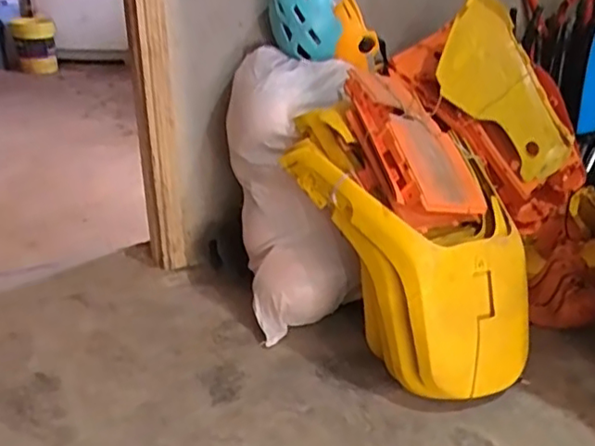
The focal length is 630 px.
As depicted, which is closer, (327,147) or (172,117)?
(327,147)

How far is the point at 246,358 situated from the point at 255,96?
749mm

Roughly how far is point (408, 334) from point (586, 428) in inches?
17.39

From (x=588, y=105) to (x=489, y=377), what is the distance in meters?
1.228

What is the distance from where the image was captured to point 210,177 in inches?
89.70

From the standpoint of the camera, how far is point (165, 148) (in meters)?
2.353

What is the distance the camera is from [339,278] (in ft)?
5.498

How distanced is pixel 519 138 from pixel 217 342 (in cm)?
103.1

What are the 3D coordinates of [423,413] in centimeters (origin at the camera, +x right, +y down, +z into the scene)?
(28.1, 42.6, 136.6)

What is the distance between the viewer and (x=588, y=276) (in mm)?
1556

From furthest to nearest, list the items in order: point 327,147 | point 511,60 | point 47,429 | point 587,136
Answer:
point 587,136
point 511,60
point 327,147
point 47,429

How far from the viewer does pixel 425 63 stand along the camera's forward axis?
2.033 metres

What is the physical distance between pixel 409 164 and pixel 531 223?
63.1 centimetres

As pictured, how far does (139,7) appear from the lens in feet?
7.972

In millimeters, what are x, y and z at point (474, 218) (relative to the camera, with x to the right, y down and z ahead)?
(428, -10, 1489)

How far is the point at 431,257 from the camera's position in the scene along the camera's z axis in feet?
4.467

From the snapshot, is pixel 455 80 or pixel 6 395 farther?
pixel 455 80

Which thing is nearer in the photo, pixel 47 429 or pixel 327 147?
pixel 47 429

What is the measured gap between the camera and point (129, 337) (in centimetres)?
169.7

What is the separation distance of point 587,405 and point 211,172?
1424 mm

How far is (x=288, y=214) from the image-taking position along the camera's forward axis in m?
1.682

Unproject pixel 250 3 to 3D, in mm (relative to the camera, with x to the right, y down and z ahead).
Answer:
(-180, -856, 2494)

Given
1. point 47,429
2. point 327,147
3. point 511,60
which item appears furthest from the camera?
point 511,60
